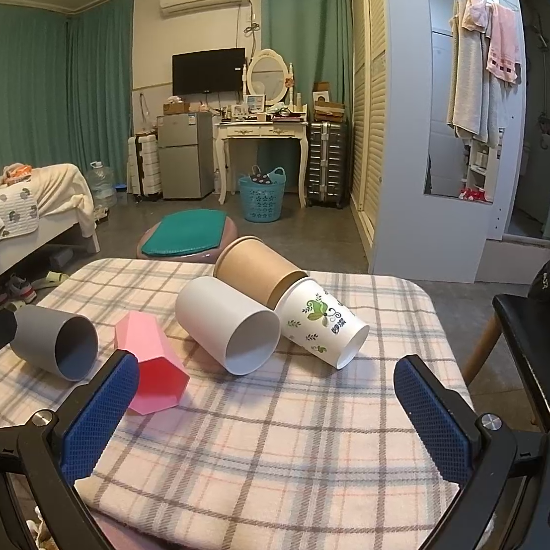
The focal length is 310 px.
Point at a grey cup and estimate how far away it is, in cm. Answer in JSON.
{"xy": [54, 340], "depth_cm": 23.5}
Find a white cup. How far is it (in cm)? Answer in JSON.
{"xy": [225, 309], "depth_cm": 27.6}
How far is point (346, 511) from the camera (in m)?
0.161
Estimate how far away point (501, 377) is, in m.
0.818
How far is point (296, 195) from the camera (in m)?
2.730
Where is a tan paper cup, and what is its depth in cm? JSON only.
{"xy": [247, 264], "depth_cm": 34.9}
